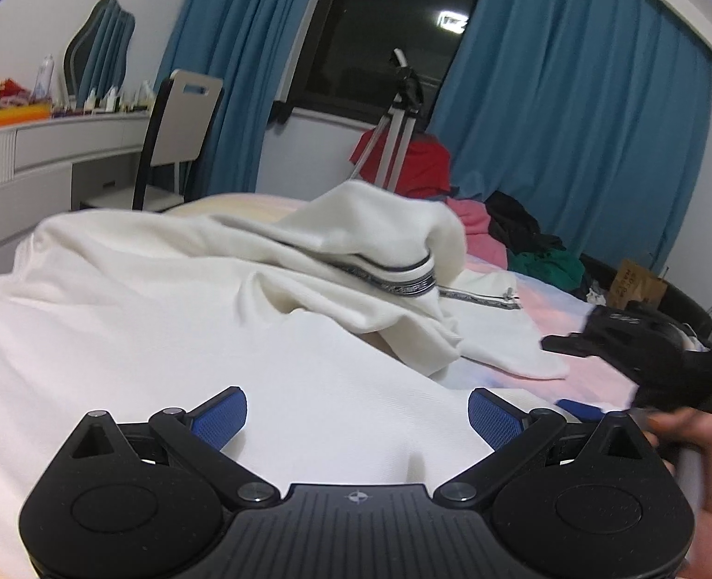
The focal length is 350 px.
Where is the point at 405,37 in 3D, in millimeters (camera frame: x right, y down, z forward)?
(260, -1352, 1483)

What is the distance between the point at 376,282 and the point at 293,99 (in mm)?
1774

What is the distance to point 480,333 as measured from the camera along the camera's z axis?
40.4 centimetres

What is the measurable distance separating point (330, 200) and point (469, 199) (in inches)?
53.19

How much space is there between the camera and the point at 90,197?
1175mm

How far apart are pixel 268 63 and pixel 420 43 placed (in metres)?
0.798

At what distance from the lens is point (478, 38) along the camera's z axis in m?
1.271

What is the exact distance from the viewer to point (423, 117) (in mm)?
1543

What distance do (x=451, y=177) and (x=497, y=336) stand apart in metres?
1.324

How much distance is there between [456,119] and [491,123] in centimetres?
17.6

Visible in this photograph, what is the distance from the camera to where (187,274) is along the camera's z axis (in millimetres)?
312

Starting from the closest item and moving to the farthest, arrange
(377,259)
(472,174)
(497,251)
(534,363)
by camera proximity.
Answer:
(377,259) → (534,363) → (497,251) → (472,174)

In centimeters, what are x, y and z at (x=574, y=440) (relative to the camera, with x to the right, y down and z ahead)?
(6.1, 4.1, 7.6)

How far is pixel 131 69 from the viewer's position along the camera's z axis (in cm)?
135.4

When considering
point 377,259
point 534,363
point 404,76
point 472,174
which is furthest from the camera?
point 472,174

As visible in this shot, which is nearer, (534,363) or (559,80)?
(534,363)

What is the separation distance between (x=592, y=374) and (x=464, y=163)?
1.362 m

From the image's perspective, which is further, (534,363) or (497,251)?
(497,251)

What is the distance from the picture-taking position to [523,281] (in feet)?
2.039

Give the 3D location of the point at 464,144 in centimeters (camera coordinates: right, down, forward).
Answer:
(51.2, -69.5, 149.1)

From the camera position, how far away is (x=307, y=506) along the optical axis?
0.178 feet

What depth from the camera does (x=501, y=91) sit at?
136.4 cm

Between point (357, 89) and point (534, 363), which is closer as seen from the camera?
point (534, 363)
